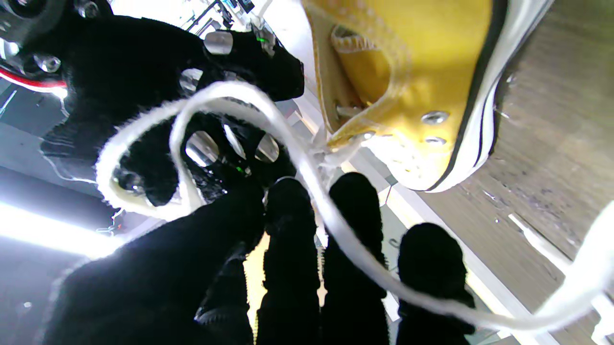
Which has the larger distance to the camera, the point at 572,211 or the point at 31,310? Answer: point at 31,310
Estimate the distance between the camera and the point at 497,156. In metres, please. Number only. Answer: 0.164
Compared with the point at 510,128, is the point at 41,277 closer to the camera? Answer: no
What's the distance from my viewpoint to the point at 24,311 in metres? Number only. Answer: 2.220
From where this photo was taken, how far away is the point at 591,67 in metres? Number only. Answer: 0.078
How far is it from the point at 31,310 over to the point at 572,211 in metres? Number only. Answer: 3.452
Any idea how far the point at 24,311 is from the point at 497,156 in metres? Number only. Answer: 3.422
